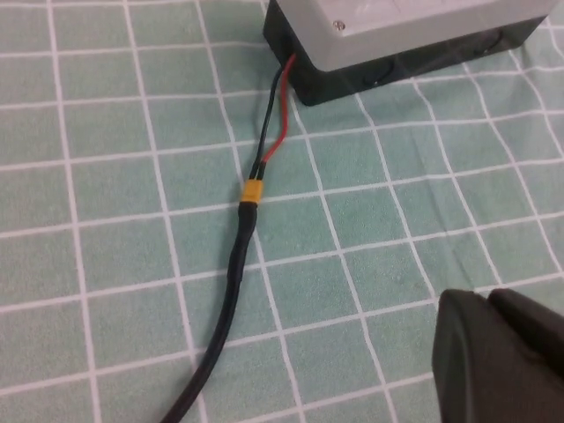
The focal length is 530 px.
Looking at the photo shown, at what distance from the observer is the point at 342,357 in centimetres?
28.8

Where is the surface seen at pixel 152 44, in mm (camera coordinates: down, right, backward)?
(-114, -81, -351)

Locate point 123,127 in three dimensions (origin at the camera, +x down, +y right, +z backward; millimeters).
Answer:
(-55, -91, -322)

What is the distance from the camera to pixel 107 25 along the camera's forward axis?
351 mm

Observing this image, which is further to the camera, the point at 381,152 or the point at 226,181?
the point at 381,152

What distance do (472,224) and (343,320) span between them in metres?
0.111

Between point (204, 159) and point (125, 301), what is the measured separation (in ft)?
0.319

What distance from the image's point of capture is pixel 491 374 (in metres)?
0.083

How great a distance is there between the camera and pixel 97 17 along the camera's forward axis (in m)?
0.352

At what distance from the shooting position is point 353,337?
29.3cm

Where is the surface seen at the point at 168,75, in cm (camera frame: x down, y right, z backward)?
(-9.2, -6.9, -34.3)

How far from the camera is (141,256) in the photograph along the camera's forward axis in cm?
29.1

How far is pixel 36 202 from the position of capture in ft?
0.959

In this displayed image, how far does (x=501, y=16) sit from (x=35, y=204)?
12.39 inches

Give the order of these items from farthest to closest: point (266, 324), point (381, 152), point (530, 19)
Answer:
point (530, 19)
point (381, 152)
point (266, 324)

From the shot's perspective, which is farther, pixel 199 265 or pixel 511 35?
pixel 511 35

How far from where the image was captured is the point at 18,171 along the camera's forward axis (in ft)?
0.978

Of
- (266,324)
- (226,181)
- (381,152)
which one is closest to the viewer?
(266,324)

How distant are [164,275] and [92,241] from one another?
4.3 centimetres

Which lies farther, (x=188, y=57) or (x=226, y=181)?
(x=188, y=57)

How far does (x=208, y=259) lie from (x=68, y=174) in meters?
0.092

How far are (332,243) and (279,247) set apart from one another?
32 mm

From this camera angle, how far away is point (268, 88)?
35.5cm
